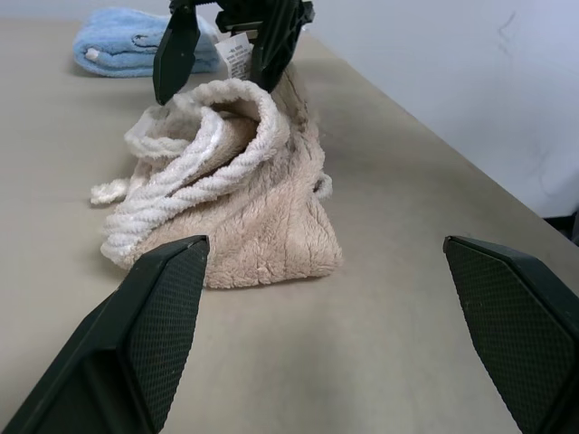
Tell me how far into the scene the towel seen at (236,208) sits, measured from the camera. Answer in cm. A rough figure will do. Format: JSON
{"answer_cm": 17}
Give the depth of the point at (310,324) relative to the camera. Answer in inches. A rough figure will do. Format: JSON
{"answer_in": 6}
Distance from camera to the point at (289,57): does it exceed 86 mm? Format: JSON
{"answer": true}
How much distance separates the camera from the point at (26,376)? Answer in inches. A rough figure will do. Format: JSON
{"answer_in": 5}
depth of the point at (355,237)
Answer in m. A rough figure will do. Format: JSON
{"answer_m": 0.19}
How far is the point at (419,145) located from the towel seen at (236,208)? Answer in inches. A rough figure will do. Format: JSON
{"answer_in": 8}
